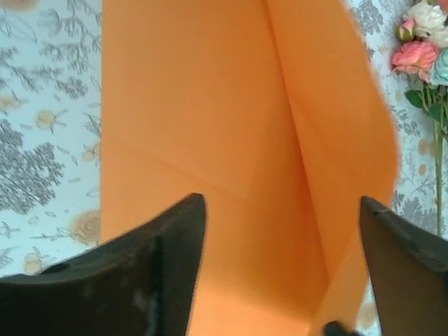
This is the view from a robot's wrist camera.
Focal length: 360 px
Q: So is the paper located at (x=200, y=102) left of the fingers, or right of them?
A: left
